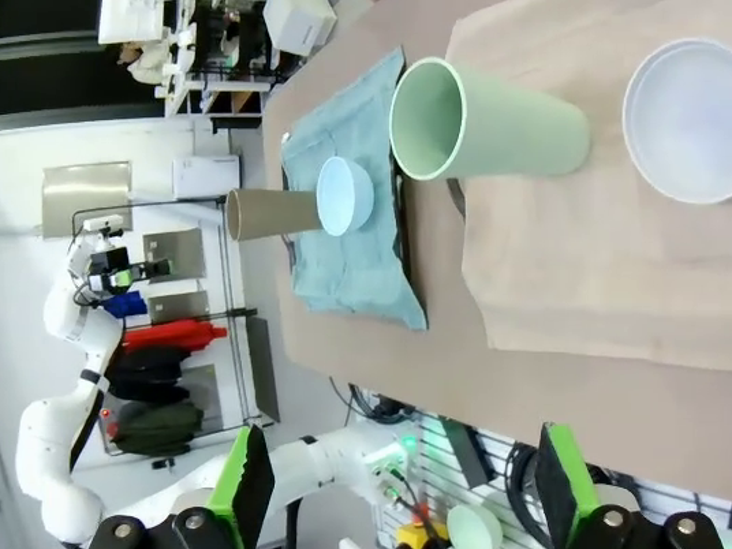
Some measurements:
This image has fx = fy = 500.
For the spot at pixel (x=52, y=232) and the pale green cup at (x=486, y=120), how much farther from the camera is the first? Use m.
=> Approximately 3.32 m.
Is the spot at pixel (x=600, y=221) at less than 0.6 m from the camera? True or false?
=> true
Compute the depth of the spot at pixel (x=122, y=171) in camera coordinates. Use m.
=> Close to 3.88 m.
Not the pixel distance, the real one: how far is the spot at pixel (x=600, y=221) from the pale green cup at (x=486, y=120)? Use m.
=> Estimated: 0.15 m.
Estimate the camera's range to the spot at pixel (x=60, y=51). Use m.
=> The camera is 3.53 m from the spot at pixel (x=60, y=51).
